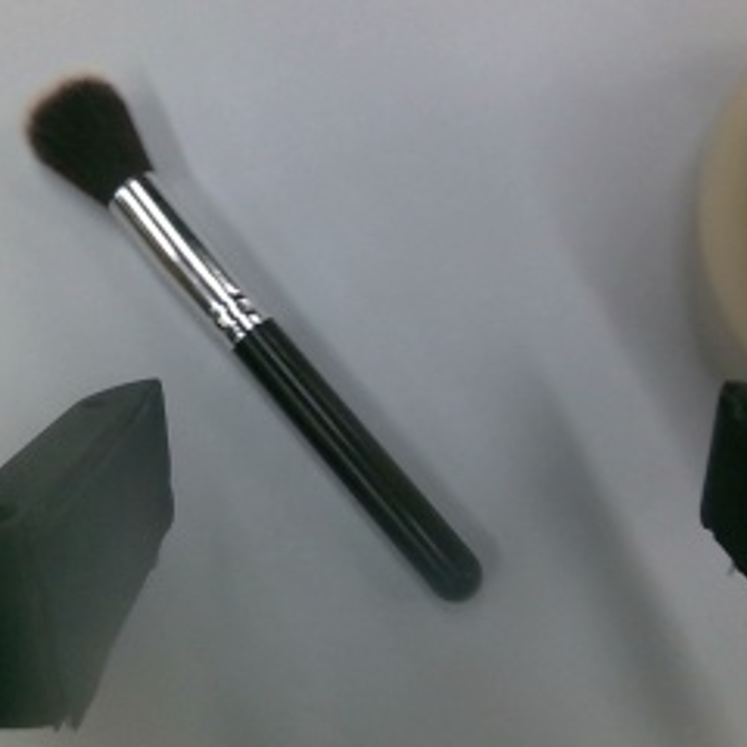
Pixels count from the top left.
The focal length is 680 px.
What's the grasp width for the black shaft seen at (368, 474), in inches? 0.4
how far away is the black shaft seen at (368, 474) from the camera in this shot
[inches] 5.8
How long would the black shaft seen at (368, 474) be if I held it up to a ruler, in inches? 2.9
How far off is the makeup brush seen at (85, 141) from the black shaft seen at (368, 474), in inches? 4.0
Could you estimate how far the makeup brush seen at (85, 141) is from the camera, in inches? 6.1
